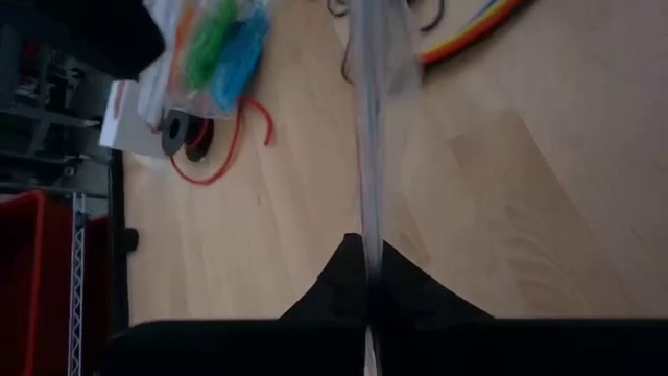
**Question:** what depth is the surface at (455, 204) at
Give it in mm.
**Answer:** Approximately 214 mm.

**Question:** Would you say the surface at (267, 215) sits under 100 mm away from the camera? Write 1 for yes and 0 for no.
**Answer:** 0

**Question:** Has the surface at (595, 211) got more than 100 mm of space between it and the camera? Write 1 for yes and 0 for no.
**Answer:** 1

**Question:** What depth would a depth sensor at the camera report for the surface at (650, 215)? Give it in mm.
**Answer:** The depth is 156 mm.

